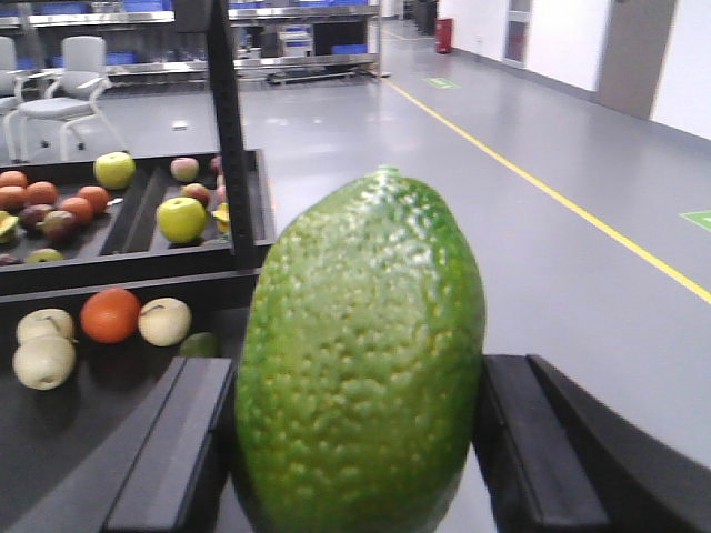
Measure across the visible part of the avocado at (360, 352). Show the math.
Real size: about 4.7 cm
Endpoints: (244, 342), (480, 363)
Size in the image = sqrt((480 - 244)^2 + (363 - 342)^2) = 237 px
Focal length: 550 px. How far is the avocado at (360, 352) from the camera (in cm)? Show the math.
Distance from the camera = focal length * real size / size in the image = 550 * 4.7 / 237 = 10.9 cm
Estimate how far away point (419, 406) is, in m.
0.10
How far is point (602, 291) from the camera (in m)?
2.47
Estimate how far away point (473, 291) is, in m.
0.11
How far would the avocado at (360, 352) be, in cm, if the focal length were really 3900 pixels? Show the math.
Distance from the camera = focal length * real size / size in the image = 3900 * 4.7 / 237 = 77.3 cm
